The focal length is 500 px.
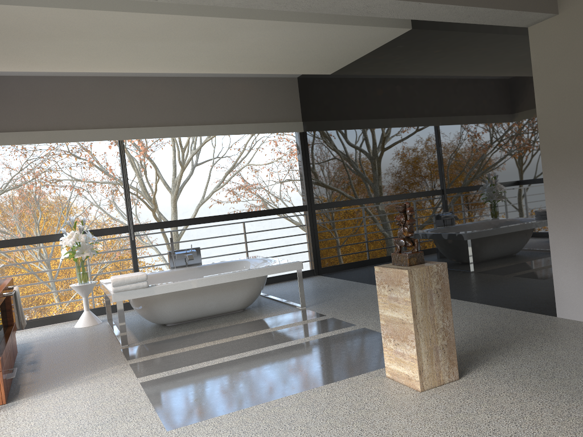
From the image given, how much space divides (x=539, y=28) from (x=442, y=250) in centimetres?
223

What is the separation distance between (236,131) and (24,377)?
419 centimetres

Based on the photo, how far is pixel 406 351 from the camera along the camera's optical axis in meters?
2.92

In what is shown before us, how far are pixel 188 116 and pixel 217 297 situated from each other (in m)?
2.76

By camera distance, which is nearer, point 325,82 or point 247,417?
point 247,417

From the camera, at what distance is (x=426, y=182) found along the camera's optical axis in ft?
17.2

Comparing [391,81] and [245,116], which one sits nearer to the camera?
[391,81]

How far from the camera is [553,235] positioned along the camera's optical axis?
157 inches

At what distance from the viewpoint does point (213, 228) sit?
860 cm

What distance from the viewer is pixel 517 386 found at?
279cm

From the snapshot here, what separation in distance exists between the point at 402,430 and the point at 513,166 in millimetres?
2686

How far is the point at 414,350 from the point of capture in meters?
2.86

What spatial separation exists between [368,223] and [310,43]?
2291mm

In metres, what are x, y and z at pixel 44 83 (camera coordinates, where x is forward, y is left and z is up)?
(6.11, 2.99, 1.57)

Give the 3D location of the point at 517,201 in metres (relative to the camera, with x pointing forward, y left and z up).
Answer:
(4.25, -1.91, 0.10)

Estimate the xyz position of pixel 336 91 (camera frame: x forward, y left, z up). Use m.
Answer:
(6.62, -0.59, 1.60)

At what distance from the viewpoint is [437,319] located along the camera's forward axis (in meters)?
2.91

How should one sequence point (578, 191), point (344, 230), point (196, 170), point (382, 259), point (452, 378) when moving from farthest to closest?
point (196, 170)
point (344, 230)
point (382, 259)
point (578, 191)
point (452, 378)

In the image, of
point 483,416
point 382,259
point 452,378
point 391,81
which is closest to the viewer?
point 483,416

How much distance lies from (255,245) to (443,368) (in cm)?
626

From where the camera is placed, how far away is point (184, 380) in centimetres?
351

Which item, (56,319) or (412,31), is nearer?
(412,31)

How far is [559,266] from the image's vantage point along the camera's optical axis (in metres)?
3.96
